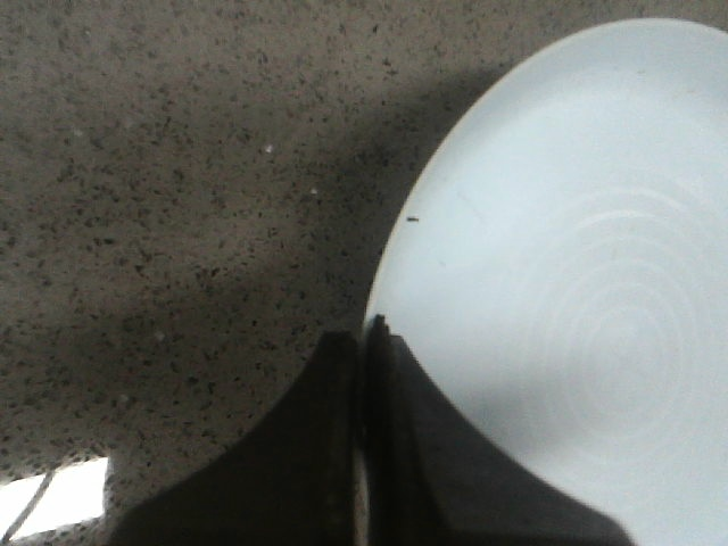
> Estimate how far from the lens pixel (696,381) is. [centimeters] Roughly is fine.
18 cm
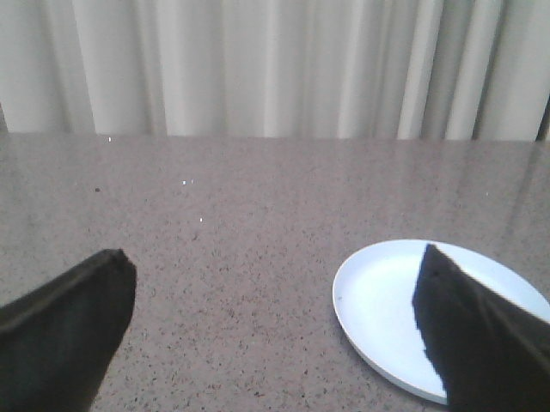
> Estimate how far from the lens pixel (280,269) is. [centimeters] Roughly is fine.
43 cm
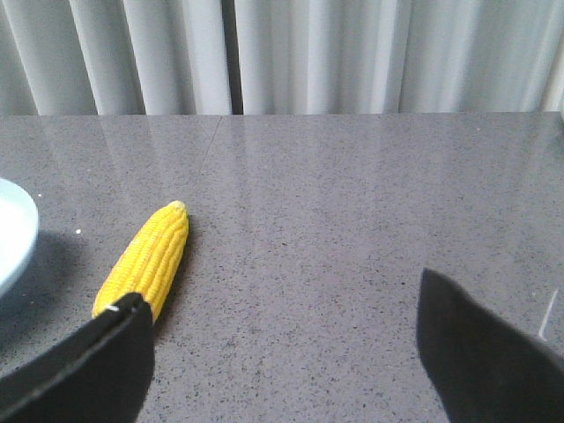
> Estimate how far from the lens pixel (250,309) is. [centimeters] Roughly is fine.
38 cm
